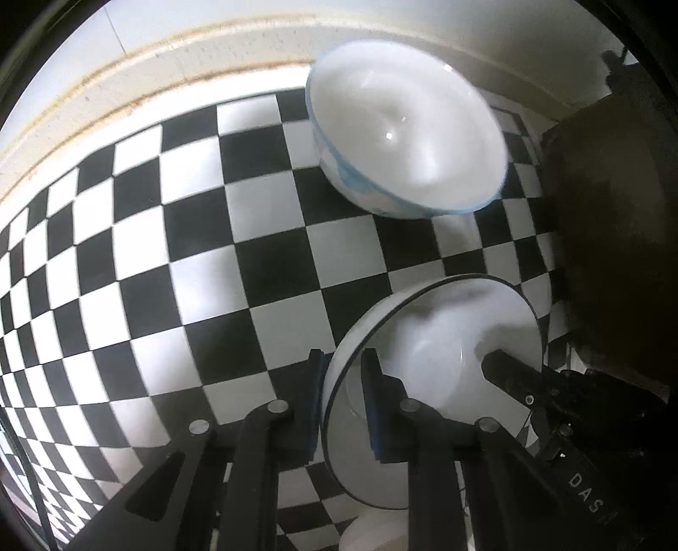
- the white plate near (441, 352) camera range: 15cm
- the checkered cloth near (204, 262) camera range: 16cm
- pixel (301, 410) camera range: 8cm
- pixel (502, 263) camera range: 21cm
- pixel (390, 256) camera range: 18cm
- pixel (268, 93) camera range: 16cm
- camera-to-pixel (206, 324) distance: 16cm
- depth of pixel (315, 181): 17cm
